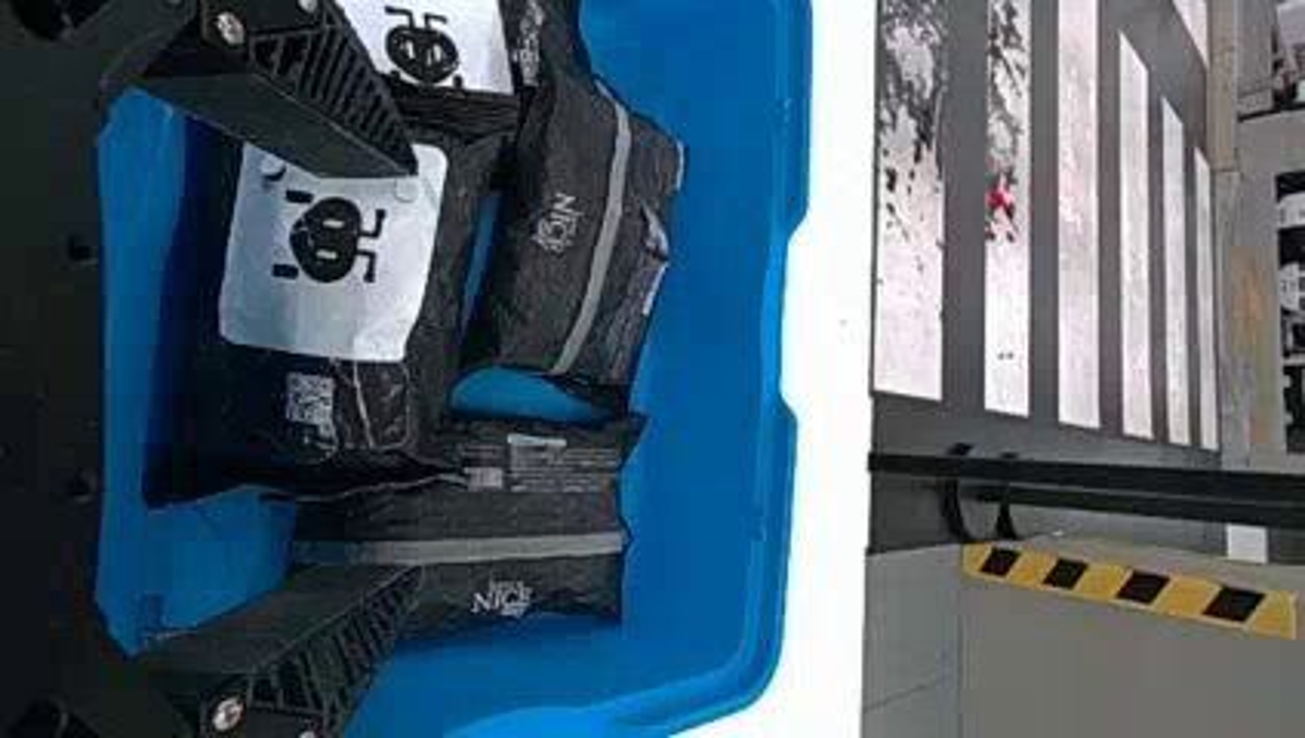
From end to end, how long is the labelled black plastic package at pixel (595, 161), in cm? 11.0 cm
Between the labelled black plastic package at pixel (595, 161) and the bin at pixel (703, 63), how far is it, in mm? 111 mm
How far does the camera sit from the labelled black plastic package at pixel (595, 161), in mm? 245 mm
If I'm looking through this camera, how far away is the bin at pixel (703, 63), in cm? 31.9 cm
